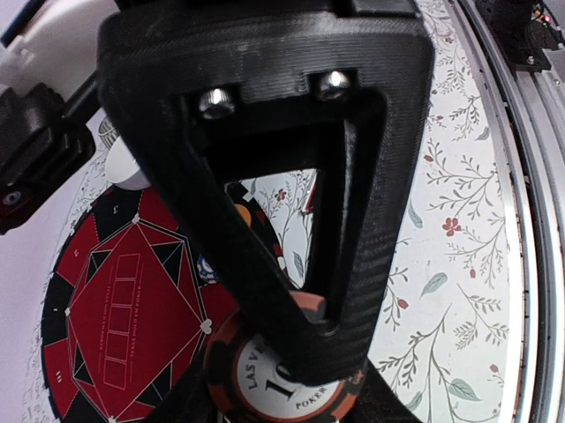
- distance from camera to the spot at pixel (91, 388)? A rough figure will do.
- Estimated at 31 cm.
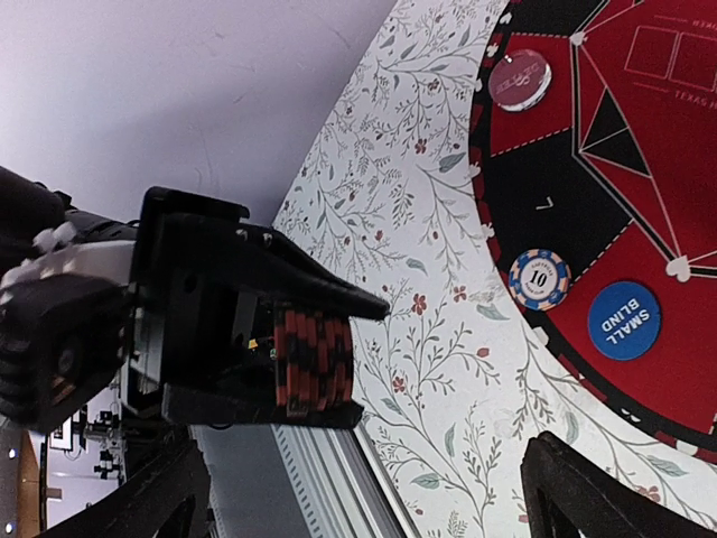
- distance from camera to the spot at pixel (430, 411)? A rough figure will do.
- Estimated at 31 cm.
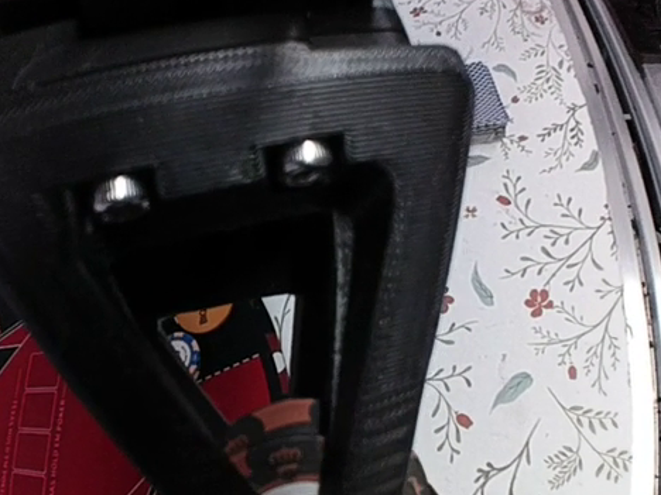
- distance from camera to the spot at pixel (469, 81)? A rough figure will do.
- Estimated at 6 cm.
